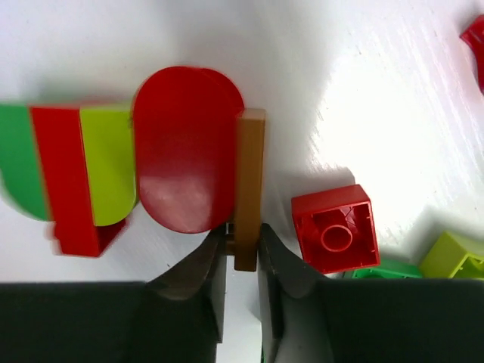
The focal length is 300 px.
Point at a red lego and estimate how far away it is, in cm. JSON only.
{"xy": [333, 219], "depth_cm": 12.5}
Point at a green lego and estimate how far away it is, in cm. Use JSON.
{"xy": [456, 256], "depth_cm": 12.5}
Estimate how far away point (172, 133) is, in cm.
10.5
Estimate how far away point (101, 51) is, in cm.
12.9
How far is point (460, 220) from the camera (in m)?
0.139
